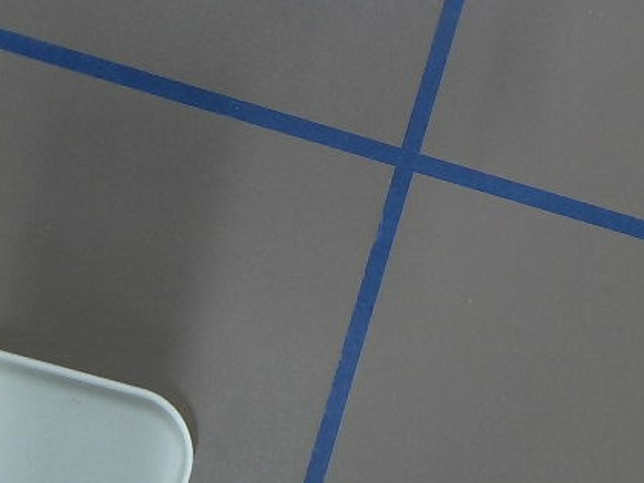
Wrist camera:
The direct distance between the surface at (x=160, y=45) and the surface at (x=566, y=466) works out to 31.4 cm.
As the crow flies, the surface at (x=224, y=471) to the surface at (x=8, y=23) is 25.4 cm.
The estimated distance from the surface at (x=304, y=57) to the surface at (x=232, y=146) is 6.0 cm.
